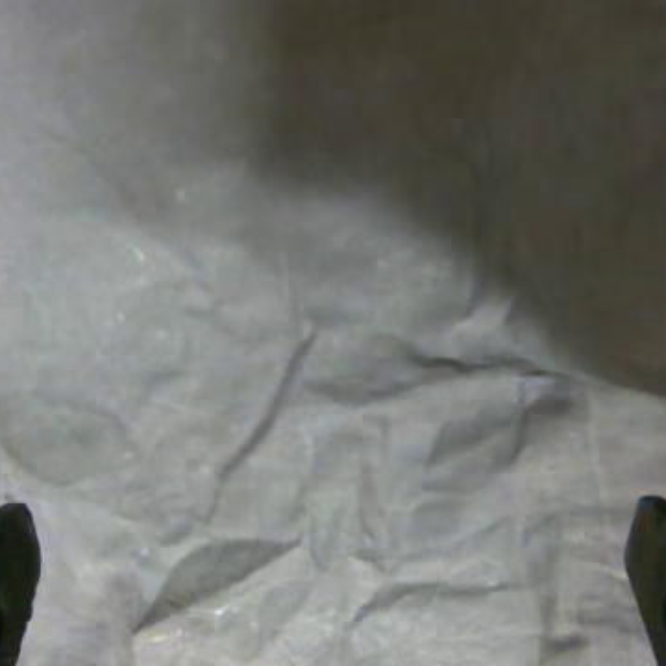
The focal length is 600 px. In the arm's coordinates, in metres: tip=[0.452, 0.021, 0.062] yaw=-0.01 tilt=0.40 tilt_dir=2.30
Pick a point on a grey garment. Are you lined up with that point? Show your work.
Grey garment: pixel (293, 283)
Where the gripper would land: (401, 424)
Gap right in the picture ≈ -0.030 m
Gap up in the picture ≈ 0.038 m
Picture right, in the arm's axes = (cos(yaw), sin(yaw)) = (cos(-0.01), sin(-0.01)) = (1.000, -0.010)
Picture up, in the arm's axes = (-sin(yaw), cos(yaw)) = (0.010, 1.000)
Move = gap right × picture right + gap up × picture up = -0.030 × (1.000, -0.010) + 0.038 × (0.010, 1.000) = (-0.030, 0.038) m
Goal = tip + move = (0.452, 0.021) + (-0.030, 0.038) = (0.422, 0.059) m
Length of the move = √((-0.030)² + 0.038²) = 0.048 m
Lined up (within 0.02 m)? 0.048 ≥ 0.02, so no
